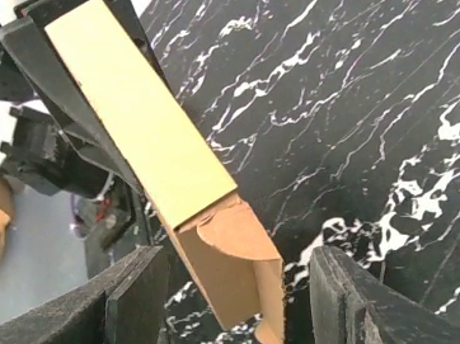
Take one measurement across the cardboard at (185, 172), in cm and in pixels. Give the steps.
Real size ≈ 3.1 cm
Edge pixels: (147, 196), (215, 155)
Apparent size = sqrt((215 - 147)^2 + (196 - 155)^2) = 79 px
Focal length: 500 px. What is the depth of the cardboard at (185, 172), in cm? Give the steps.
Distance from the camera = focal length * real size / apparent size = 500 * 3.1 / 79 = 19.6 cm
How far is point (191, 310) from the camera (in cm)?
47.5
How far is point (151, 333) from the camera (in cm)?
12.7
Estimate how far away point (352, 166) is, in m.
0.39
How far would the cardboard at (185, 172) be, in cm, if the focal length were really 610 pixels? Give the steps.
Distance from the camera = focal length * real size / apparent size = 610 * 3.1 / 79 = 23.9 cm
